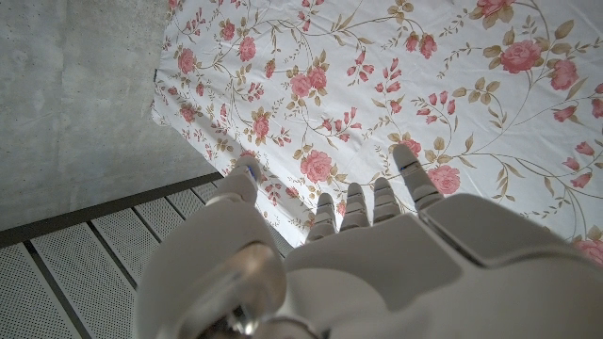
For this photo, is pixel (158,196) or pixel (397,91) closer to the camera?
pixel (397,91)
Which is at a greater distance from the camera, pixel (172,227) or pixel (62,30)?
pixel (172,227)
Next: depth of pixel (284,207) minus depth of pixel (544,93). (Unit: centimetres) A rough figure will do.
26 centimeters
